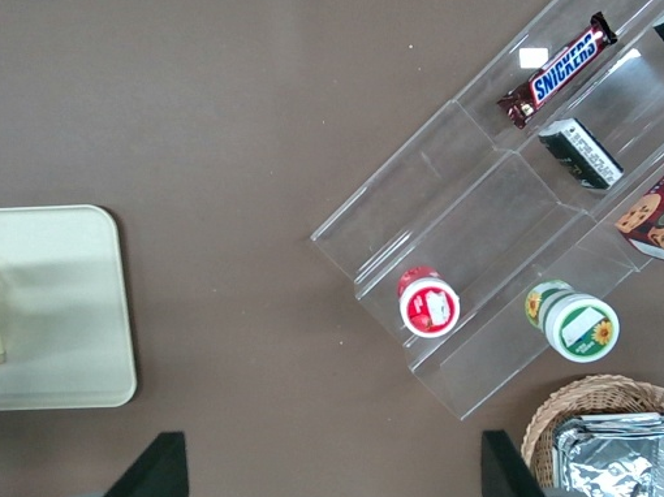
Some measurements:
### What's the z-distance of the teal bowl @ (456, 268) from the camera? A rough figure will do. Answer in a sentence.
I can't tell, because I don't see any teal bowl.

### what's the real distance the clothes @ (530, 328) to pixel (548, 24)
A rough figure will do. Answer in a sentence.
No clothes in view, so I can't say.

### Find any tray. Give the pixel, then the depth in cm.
(61, 338), 66 cm

